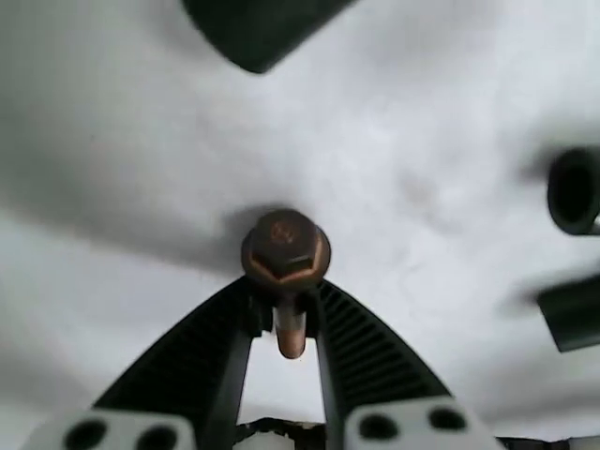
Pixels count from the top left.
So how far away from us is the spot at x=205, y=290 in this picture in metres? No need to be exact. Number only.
0.14
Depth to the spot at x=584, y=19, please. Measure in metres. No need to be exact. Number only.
0.07
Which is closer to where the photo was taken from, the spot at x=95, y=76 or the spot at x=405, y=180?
spot at x=95, y=76
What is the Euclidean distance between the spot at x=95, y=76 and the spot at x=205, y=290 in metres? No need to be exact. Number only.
0.08
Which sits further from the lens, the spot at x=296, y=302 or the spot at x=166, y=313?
spot at x=166, y=313
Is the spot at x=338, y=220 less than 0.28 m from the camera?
yes
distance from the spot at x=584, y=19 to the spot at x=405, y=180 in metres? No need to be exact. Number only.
0.05
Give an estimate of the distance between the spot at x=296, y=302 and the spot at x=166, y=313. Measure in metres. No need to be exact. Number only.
0.06
